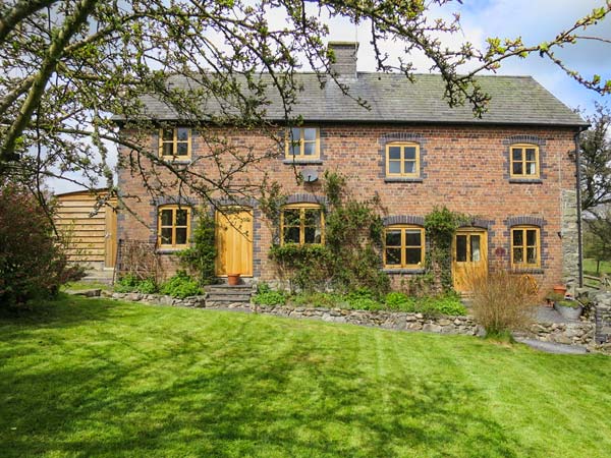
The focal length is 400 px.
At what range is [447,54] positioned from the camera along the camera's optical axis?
257 centimetres

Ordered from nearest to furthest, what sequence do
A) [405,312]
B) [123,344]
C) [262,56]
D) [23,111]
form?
[23,111]
[262,56]
[123,344]
[405,312]

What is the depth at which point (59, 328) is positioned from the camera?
22.4 ft

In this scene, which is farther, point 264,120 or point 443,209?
point 443,209

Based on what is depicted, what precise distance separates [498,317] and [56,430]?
8.98 metres

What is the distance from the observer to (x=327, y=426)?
441cm

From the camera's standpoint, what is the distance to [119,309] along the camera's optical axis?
896 cm

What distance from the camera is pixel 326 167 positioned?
1376cm

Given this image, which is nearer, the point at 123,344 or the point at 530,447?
the point at 530,447

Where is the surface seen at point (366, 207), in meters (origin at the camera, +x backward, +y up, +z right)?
(-13.57, 0.75, 2.07)

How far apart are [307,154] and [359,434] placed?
1074 cm

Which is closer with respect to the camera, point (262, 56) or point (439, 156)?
point (262, 56)

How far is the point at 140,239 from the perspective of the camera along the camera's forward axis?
13.5 metres

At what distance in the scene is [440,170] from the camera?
45.6ft

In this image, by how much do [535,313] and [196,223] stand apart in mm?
10379

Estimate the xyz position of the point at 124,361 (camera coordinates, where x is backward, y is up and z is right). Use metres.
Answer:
(-5.73, -1.92, -2.61)

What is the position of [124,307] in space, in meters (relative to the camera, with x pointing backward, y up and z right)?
(-9.34, -1.86, -4.26)

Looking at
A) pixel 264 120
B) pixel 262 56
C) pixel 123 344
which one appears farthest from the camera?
pixel 123 344

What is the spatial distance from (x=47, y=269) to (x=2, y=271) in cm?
66

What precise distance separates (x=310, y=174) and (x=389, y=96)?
14.8 feet

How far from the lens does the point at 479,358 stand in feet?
25.8

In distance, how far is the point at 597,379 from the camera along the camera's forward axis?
7434mm

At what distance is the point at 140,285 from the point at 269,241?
170 inches
